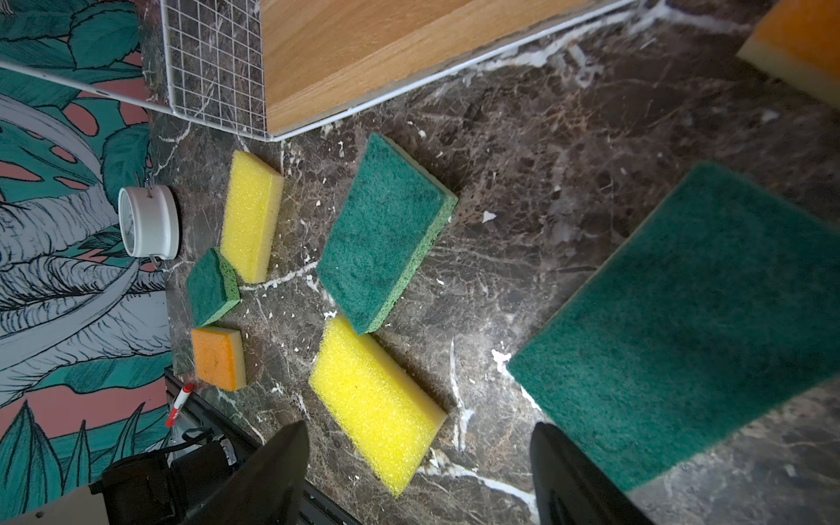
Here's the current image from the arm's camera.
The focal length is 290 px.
Compared with the dark green sponge @ column 709, row 327, which side edge of the frame is the small orange sponge @ column 218, row 357 closer to, left or right?
Left.

Swinging the camera left or right would put the small green sponge @ column 211, row 287 farther from the centre of view. Which is it?
Right.

Which of the dark green sponge @ column 709, row 327 or the small orange sponge @ column 218, row 357 does not have the other one to its left, from the camera's view?
The small orange sponge.

Swiping the small green sponge @ column 211, row 287 toward the gripper: left or right, from the camera's view?
Right.

If the small orange sponge @ column 218, row 357 were picked up and set down right beside the dark green sponge @ column 709, row 327, would it have moved mostly away from the camera or toward the camera?
Toward the camera.

Suppose a sound pulse were emitted from the camera. Which would it hit later, the dark green sponge @ column 709, row 327 or the small orange sponge @ column 218, row 357?
The small orange sponge.

